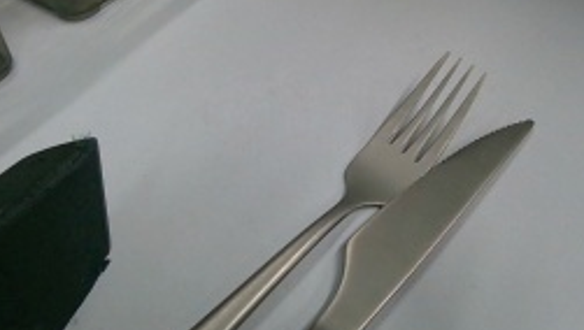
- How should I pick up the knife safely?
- Grip it by the handle and keep clear of the serrated edge.
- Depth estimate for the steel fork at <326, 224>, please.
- That's 0.162 m.
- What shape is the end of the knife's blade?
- The blade narrows to a point at its end.
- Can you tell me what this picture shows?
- A metal fork and a serrated knife lie side by side on a pale surface, with a dark object at the left edge and part of something else in the top left corner.
